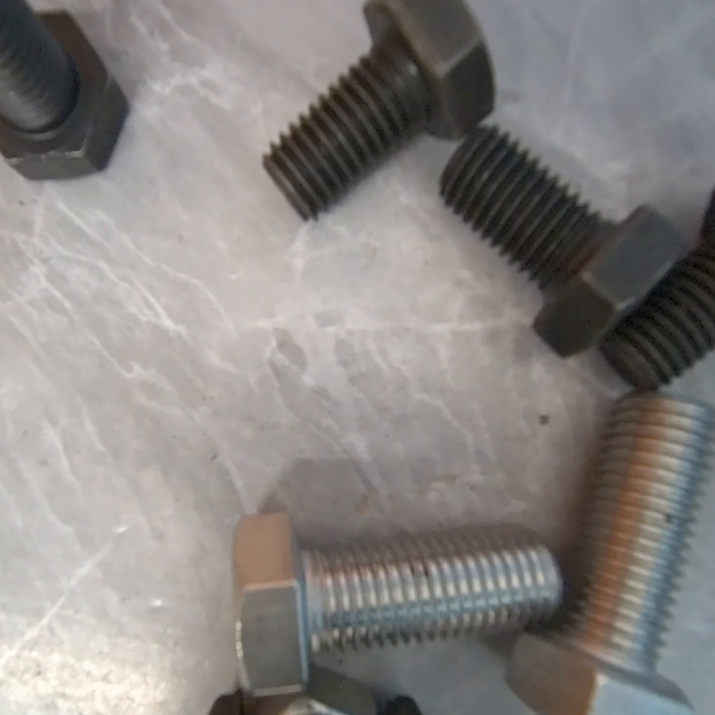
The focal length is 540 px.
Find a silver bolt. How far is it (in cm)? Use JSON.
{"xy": [459, 583], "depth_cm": 8.2}
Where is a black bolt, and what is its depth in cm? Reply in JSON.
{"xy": [422, 82], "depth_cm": 7.8}
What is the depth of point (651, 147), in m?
0.093
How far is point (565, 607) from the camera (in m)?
0.091
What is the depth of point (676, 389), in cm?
9.5
